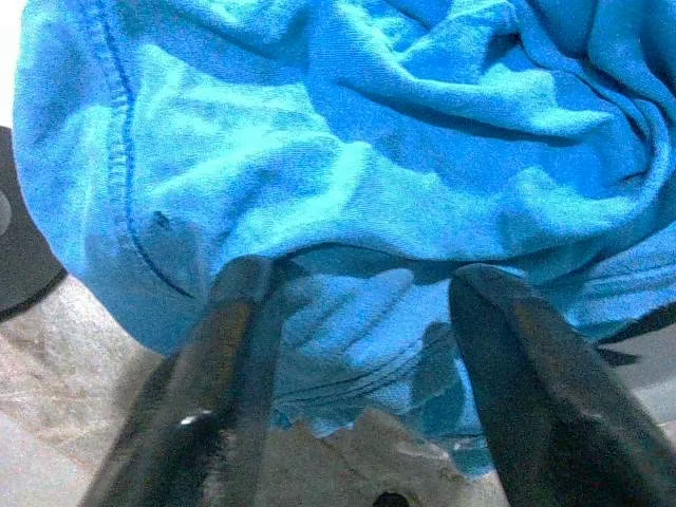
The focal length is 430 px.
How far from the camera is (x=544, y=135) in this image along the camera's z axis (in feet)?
0.384

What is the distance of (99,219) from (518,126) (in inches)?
4.63

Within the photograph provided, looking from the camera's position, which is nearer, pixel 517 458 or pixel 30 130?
pixel 517 458

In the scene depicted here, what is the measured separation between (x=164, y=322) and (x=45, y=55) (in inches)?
3.35

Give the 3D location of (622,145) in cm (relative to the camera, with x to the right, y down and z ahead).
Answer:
(7.7, -3.0, 11.4)

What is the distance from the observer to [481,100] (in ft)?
0.358

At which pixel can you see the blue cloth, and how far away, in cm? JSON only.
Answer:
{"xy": [349, 160], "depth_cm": 11.5}

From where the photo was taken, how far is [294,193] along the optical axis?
0.111 metres

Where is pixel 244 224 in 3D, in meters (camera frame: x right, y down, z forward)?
(-0.024, -0.008, 0.109)

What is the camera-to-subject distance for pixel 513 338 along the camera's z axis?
71 millimetres

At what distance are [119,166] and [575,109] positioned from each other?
0.125m

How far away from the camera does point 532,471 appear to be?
6.6 cm

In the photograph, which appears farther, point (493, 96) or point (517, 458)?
point (493, 96)

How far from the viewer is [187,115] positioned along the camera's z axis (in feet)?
0.375

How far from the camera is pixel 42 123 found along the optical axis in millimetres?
125

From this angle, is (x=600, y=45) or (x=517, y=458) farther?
(x=600, y=45)

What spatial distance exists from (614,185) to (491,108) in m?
0.041

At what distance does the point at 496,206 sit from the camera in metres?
0.115
